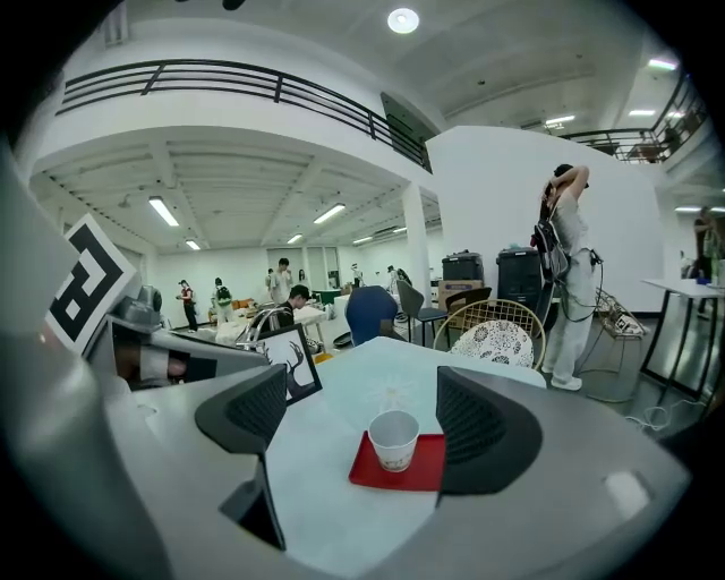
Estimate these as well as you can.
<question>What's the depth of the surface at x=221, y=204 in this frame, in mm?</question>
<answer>roughly 2498 mm</answer>
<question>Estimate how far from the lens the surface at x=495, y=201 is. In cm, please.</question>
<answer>roughly 210.7 cm</answer>
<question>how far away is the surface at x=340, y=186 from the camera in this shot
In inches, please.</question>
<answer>roughly 113.1 in</answer>
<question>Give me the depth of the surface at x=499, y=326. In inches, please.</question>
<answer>roughly 28.7 in</answer>
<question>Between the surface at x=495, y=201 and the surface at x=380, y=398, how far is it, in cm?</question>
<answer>roughly 314.5 cm</answer>
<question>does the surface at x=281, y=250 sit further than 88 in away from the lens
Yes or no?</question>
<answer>yes</answer>
